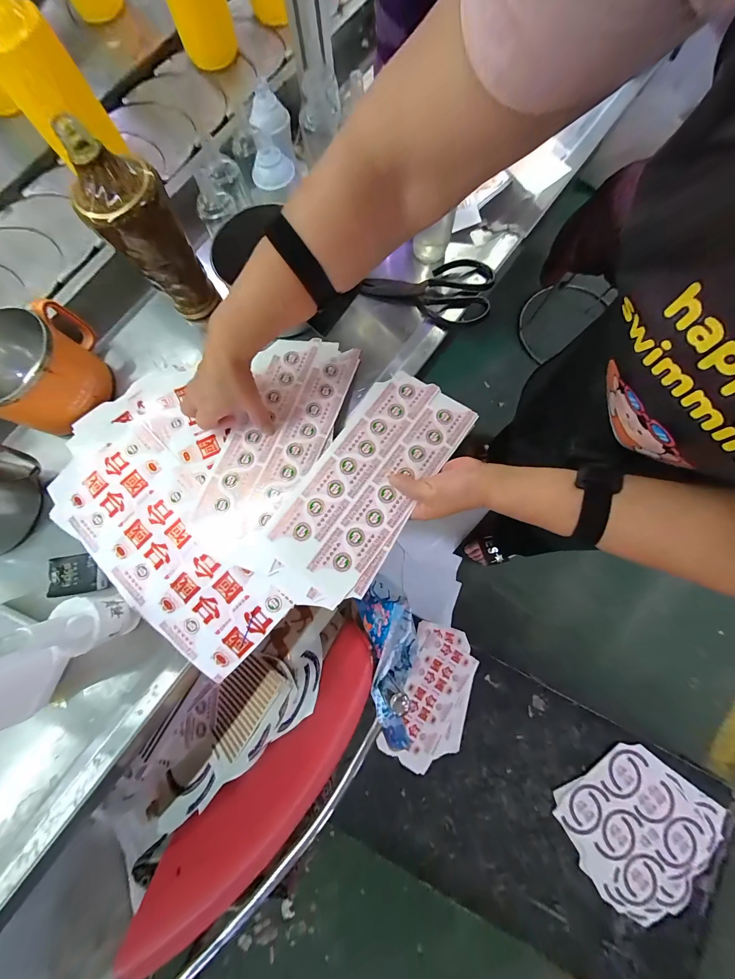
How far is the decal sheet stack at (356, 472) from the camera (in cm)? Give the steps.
Edge pixels: (436, 385), (288, 597)
True size ≈ 32.2 cm
Size in pixels = √((436 - 288)² + (597 - 385)²) = 259 px
Focal length ≈ 310 px
Distance from the camera = focal length · true size / size in pixels = 310 · 32.2 / 259 = 38.5 cm
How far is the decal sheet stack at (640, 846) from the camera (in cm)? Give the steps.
Edge pixels: (553, 791), (692, 895)
True size ≈ 45.6 cm
Size in pixels = √((692 - 553)² + (895 - 791)²) = 174 px
Distance from the camera = focal length · true size / size in pixels = 310 · 45.6 / 174 = 81.2 cm
